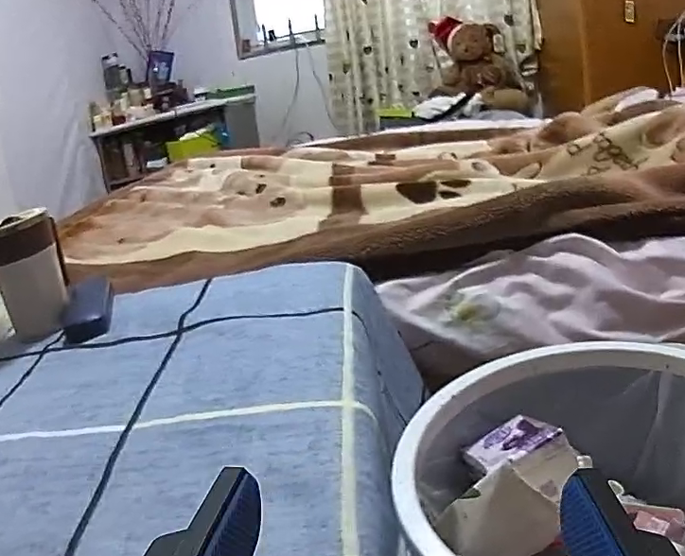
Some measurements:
How far from the camera would you say the blue plaid cloth located at (136, 426) is? No need to be exact. Answer: 15 inches.
How far from the camera would you say the point at (90, 293) is? No need to be exact. Answer: 25 inches.
How far from the camera would you say the grey-brown cup located at (26, 269) is? No need to be exact. Answer: 22 inches.
